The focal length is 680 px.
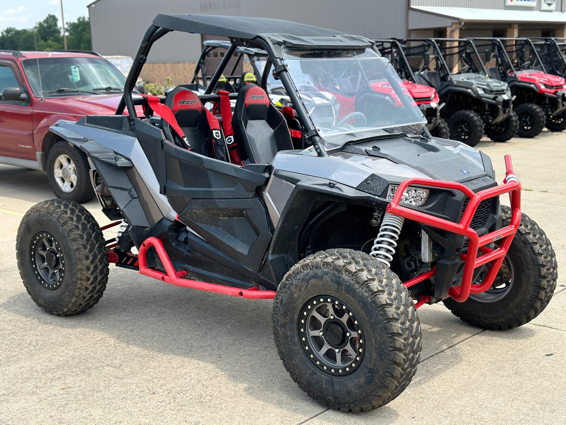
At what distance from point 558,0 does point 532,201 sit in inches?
1127

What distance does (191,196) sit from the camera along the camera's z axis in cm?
434

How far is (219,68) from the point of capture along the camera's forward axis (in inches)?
219

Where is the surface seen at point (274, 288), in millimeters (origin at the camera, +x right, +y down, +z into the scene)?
(-50, 455, 4078)

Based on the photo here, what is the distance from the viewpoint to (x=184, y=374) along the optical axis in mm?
3956

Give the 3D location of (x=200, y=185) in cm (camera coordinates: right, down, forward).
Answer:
(-52, -17, 429)

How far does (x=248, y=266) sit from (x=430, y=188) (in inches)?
48.5

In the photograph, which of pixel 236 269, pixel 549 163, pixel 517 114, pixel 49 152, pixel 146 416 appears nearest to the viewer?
pixel 146 416

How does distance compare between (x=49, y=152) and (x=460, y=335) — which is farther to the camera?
(x=49, y=152)

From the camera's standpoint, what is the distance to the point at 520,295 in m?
4.37

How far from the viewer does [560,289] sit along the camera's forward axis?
17.5ft

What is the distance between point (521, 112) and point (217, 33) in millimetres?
13315

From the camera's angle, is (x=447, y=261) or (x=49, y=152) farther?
(x=49, y=152)

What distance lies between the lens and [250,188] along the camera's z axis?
4.00 meters

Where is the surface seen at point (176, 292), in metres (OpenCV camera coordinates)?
(-0.87, 0.65, 5.48)

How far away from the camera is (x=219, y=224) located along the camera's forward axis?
4262 mm

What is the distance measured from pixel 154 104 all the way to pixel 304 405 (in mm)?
2286

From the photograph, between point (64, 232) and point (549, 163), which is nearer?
point (64, 232)

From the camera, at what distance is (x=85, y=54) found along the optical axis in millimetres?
10227

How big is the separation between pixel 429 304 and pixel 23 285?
10.7 feet

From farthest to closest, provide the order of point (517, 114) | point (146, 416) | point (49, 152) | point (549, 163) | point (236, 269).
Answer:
1. point (517, 114)
2. point (549, 163)
3. point (49, 152)
4. point (236, 269)
5. point (146, 416)

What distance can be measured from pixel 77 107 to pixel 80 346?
5169mm

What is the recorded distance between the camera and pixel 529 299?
170 inches
